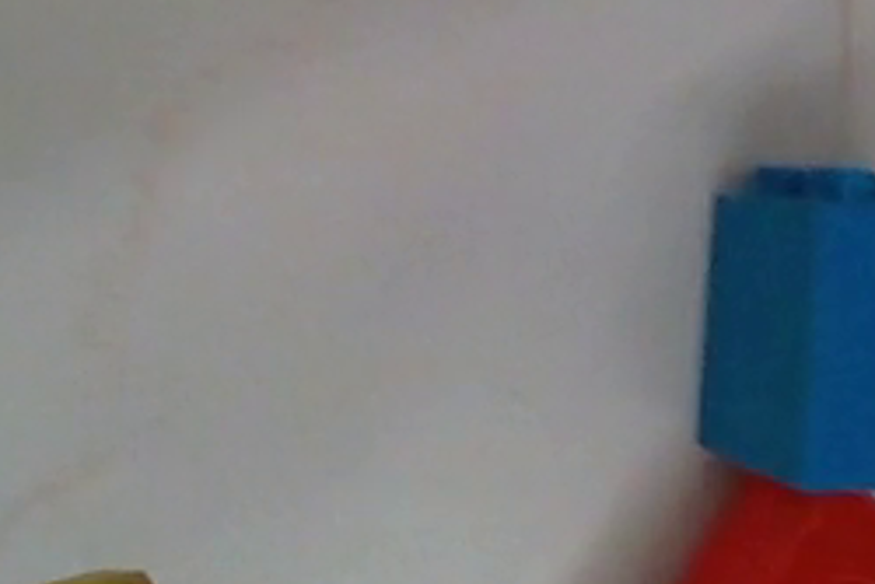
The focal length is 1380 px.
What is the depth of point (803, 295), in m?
0.183
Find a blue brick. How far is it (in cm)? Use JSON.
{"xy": [859, 288], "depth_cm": 18.3}
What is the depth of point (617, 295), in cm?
20.4
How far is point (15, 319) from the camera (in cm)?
17.2
